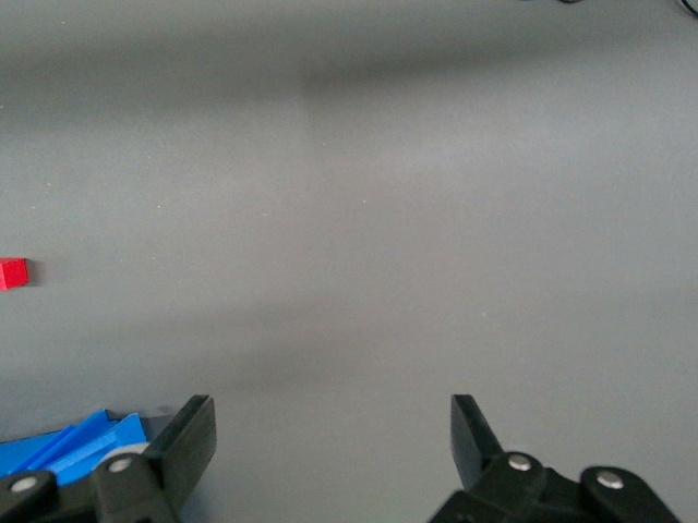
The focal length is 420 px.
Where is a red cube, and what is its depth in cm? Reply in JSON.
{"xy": [14, 274], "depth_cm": 55.8}
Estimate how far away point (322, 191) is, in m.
0.55
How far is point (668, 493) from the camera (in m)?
0.61
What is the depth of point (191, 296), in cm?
57.5
